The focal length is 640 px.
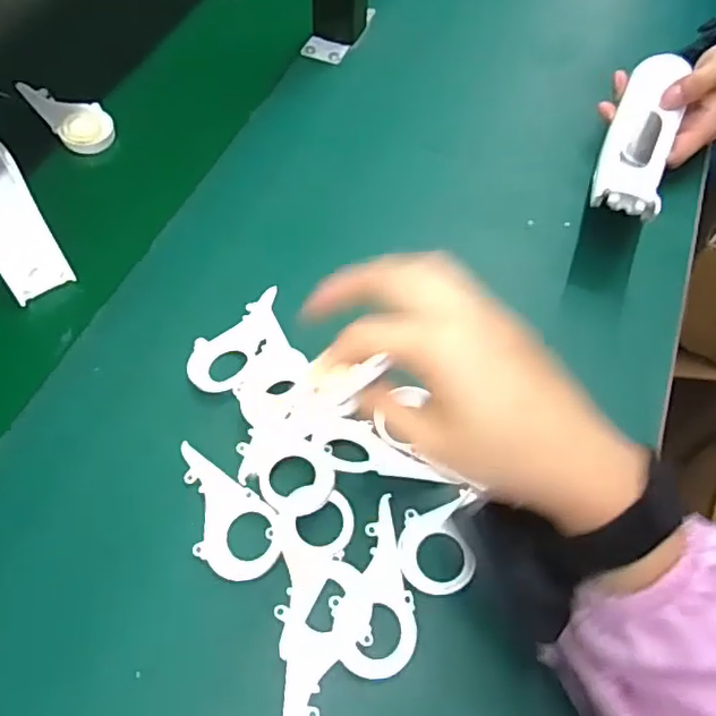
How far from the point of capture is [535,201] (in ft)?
1.769

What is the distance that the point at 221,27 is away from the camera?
0.711 meters

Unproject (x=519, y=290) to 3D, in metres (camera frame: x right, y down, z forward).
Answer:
(0.125, -0.052, 0.496)

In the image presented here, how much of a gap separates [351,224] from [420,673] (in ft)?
1.100

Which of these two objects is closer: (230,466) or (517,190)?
(230,466)

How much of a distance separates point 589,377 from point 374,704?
257mm

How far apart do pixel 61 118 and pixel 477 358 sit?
18.33 inches

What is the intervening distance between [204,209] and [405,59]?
0.284 m

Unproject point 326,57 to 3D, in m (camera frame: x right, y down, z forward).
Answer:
(-0.030, -0.293, 0.625)

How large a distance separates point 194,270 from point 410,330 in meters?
0.249

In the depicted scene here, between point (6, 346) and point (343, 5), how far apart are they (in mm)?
424

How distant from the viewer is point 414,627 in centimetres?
34.9

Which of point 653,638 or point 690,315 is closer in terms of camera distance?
point 653,638

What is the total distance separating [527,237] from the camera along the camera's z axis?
516 mm

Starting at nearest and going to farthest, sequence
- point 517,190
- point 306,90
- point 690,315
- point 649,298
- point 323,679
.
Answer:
1. point 323,679
2. point 649,298
3. point 517,190
4. point 306,90
5. point 690,315

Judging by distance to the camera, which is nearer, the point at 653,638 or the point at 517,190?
the point at 653,638

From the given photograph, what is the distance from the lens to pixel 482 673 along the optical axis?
34.3cm

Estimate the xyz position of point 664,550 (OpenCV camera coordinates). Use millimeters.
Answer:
(129, 81, 270)

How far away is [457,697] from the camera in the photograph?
338mm

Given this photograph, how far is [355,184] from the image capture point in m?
0.551

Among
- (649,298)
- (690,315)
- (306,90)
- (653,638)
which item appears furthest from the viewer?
(690,315)

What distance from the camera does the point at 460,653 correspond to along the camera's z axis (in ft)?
1.139

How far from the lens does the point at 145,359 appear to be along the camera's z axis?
43.5 centimetres
